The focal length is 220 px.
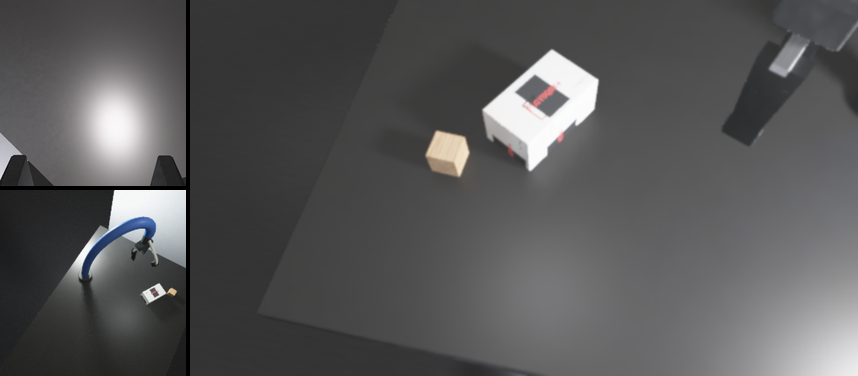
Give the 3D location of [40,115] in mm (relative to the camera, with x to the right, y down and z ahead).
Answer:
(-87, 37, 355)

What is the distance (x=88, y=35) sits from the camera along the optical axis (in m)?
0.280

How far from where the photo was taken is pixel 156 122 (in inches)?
14.43

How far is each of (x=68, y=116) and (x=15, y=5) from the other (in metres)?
0.180

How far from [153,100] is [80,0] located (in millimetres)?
184

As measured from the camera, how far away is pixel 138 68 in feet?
1.011

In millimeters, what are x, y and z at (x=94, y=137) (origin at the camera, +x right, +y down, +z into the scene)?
(2, 80, 385)

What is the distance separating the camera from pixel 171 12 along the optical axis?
0.265m

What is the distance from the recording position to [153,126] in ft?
1.217

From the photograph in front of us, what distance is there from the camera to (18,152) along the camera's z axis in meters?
0.719

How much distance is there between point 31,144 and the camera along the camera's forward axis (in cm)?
39.4

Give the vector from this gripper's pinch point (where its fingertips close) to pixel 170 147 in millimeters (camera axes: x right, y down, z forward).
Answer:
(145, 61, 287)

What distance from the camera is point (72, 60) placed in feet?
0.985

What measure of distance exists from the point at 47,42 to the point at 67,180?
304mm

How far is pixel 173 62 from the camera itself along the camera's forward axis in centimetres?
30.4

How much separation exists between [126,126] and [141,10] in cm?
19.1

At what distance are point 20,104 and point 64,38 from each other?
0.430 feet

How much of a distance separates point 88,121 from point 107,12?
178 millimetres

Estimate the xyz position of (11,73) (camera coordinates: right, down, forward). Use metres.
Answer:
(-0.117, -0.028, 0.310)
